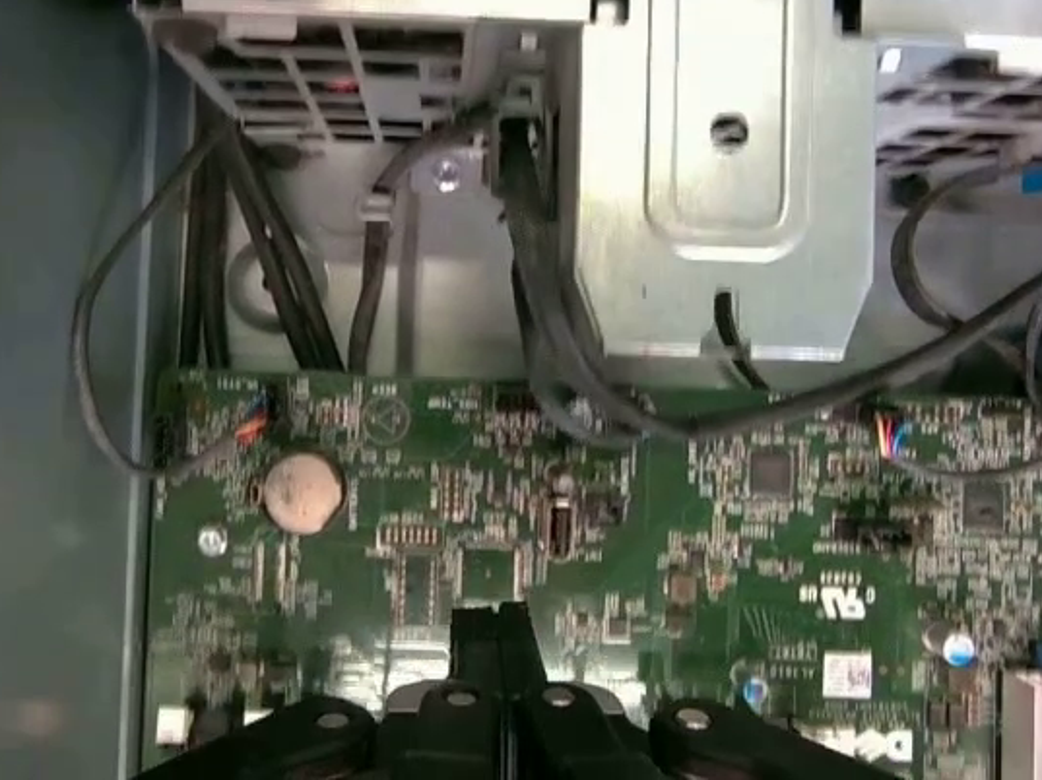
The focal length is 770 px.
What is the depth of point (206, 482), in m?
0.201
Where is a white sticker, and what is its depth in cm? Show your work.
Position in the image: (846, 668)
Opposite edges: (823, 676), (872, 676)
Size in the image = 872 - 823 = 49 px
Actual size ≈ 1.3 cm
Depth = focal length × actual size / size in the image = 770 × 1.3 / 49 = 20.4 cm
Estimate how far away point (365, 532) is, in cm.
20.1
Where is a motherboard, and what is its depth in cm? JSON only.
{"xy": [769, 571], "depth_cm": 20.3}
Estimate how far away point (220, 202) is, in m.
0.217
